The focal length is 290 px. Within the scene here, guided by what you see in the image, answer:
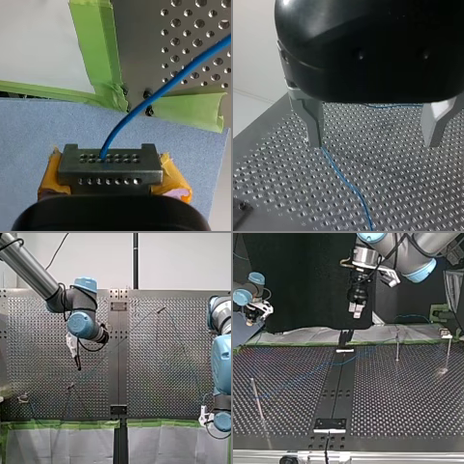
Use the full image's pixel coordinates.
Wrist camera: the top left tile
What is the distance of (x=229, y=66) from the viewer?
0.934 ft

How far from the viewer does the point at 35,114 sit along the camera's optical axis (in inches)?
17.51

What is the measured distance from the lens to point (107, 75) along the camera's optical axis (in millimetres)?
345

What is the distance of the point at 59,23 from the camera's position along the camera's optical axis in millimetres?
307

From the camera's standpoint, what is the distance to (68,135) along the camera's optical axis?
0.461m

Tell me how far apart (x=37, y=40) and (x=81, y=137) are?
0.590ft

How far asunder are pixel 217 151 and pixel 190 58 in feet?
0.647

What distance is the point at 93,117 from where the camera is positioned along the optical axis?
0.428m

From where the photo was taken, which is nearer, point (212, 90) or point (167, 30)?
point (167, 30)

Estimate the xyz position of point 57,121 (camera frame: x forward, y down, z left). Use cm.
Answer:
(44.7, 1.0, 9.1)

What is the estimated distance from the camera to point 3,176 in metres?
0.561

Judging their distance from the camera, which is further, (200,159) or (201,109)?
(200,159)

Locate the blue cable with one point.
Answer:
(188,67)

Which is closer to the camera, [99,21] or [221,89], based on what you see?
[99,21]

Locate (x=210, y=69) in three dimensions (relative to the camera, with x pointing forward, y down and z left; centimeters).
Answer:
(29.4, -4.5, -9.4)

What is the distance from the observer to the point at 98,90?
376 millimetres

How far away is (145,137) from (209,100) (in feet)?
0.473

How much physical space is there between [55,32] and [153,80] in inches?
4.74
